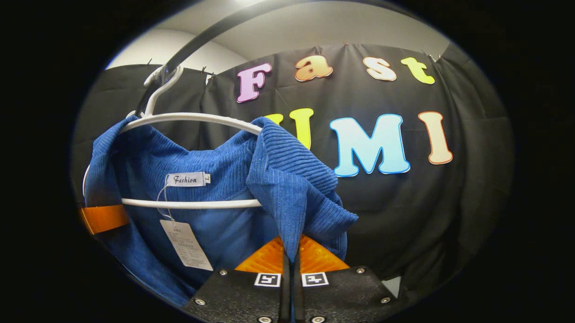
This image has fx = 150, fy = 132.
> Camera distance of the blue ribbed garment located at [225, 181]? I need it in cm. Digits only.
13.4
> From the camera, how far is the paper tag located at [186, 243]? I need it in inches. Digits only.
4.6
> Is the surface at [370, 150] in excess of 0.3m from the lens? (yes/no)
Yes
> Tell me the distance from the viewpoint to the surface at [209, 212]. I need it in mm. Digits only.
124
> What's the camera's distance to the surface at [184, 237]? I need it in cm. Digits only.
11.6
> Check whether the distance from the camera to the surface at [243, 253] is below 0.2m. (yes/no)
Yes
